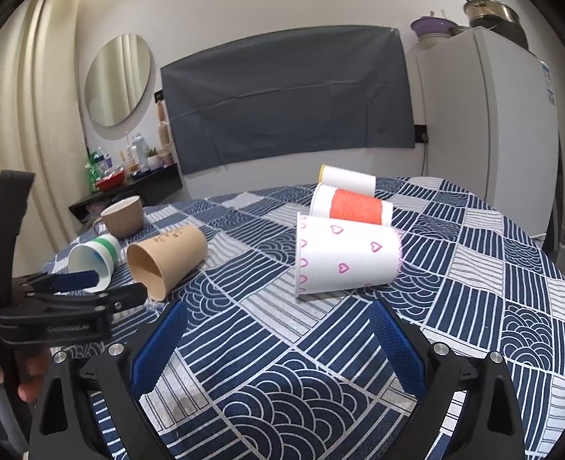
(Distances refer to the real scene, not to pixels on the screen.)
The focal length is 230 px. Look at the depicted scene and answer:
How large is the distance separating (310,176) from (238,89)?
1.729 ft

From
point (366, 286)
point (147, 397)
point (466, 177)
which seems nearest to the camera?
point (147, 397)

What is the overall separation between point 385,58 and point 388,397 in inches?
46.12

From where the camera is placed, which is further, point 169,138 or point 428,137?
point 169,138

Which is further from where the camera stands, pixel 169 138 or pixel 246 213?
pixel 169 138

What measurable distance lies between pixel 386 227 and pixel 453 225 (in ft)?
0.616

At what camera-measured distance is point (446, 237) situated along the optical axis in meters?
0.254

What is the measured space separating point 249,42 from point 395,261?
1.090 m

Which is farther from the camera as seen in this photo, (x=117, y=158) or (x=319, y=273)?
(x=117, y=158)

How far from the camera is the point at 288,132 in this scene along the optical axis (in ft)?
3.145

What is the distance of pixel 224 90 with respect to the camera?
0.893 m

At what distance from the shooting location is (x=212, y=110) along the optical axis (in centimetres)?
94.0

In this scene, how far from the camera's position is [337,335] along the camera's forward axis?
16.2cm

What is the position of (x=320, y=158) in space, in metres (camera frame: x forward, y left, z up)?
(0.996, -0.172, 0.321)

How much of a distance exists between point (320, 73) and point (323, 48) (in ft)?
0.435

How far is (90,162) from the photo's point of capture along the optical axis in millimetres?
993

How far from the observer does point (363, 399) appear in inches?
4.30

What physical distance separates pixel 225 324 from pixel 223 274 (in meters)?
0.077

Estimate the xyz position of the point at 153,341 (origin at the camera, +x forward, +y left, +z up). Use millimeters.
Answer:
(71, 49, -43)

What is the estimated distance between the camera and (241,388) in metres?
0.129

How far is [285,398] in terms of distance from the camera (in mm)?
119

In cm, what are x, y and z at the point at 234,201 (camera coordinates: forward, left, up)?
(49.5, 10.4, 6.3)

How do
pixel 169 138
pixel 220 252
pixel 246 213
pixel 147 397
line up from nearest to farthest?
pixel 147 397, pixel 220 252, pixel 246 213, pixel 169 138
